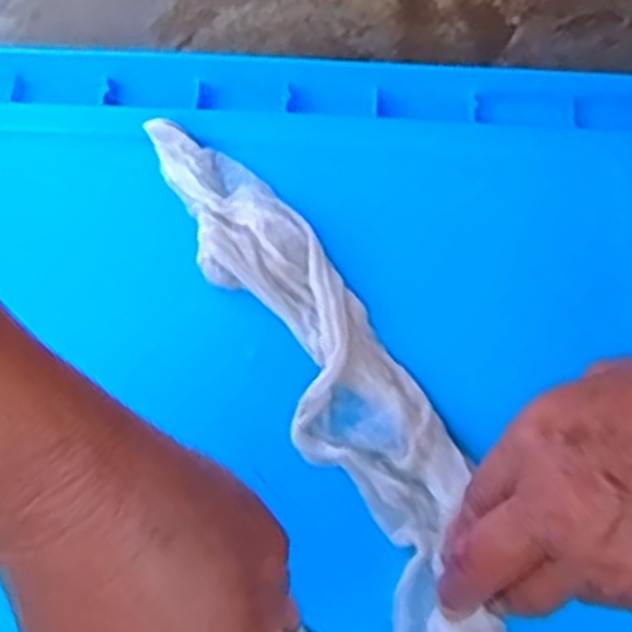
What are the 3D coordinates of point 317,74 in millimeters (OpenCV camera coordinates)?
(1, -122, 462)

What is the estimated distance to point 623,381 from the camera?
1.033ft

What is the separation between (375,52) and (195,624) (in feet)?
1.065

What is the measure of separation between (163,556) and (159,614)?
0.051 ft

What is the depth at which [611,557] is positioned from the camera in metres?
0.300

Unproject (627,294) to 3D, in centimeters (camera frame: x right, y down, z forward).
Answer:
(13.9, -1.1, 42.8)

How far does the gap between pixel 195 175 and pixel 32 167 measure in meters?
0.084

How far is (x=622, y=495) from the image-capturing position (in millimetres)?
297

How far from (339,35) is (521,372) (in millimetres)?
204

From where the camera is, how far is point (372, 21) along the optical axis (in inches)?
19.50

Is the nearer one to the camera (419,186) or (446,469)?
(446,469)

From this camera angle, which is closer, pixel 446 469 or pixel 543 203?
pixel 446 469

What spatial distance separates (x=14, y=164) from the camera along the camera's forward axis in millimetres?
455

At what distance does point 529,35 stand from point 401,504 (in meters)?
0.254

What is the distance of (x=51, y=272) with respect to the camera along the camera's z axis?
0.443 meters

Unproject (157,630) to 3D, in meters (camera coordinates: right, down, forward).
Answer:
(-0.041, 0.080, 0.260)

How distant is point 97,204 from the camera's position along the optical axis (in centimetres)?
45.0

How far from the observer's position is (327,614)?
0.392 m

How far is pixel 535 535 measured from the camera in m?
0.313

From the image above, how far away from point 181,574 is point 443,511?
0.517 feet
